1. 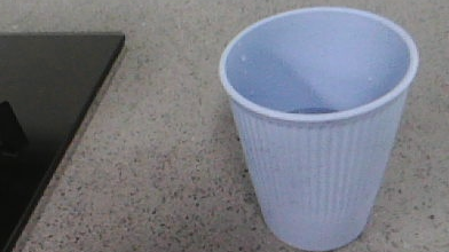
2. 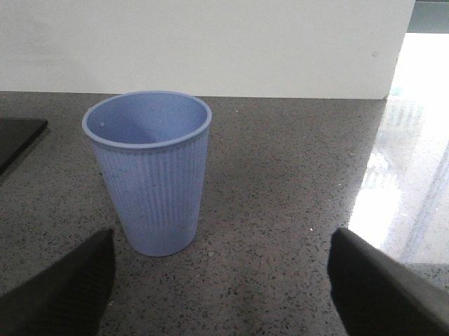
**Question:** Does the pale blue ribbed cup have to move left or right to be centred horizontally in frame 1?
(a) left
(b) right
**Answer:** a

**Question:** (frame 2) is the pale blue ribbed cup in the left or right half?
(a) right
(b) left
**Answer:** b

